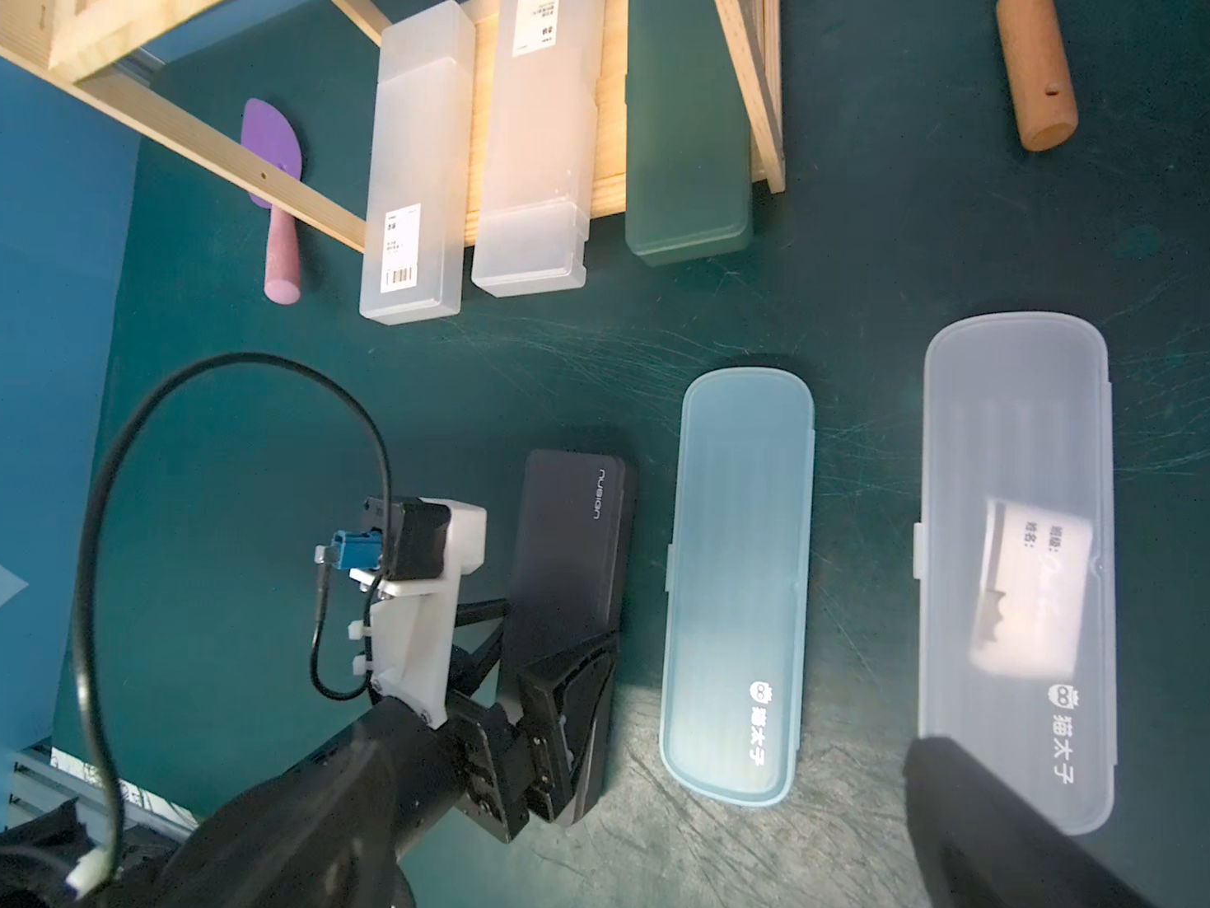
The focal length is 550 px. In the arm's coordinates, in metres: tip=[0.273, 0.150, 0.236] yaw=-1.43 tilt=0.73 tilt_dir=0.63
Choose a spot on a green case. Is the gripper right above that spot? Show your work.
Green case: at (688, 128)
Spot straight below the gripper: (795, 642)
Gap right in the picture ≈ -0.045 m
Gap up in the picture ≈ 0.262 m
Picture right, in the arm's axes = (cos(yaw), sin(yaw)) = (cos(-1.43), sin(-1.43)) = (0.140, -0.990)
Picture up, in the arm's axes = (-sin(yaw), cos(yaw)) = (0.990, 0.140)
Move = gap right × picture right + gap up × picture up = -0.045 × (0.140, -0.990) + 0.262 × (0.990, 0.140) = (0.253, 0.081) m
Goal = tip + move = (0.273, 0.150) + (0.253, 0.081) = (0.526, 0.231) m
Distance to move = √(0.253² + 0.081²) = 0.266 m
Lined up (within 0.02 m)? 0.266 ≥ 0.02, so no
